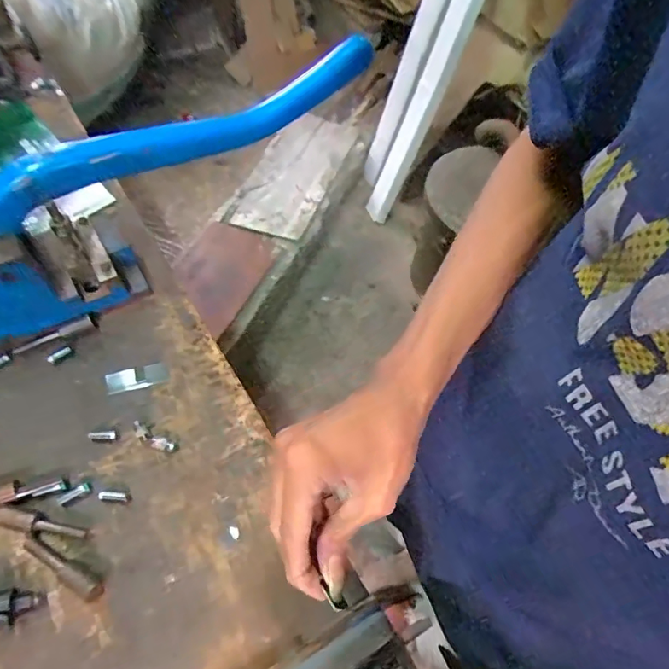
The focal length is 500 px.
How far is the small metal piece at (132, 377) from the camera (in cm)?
54.2
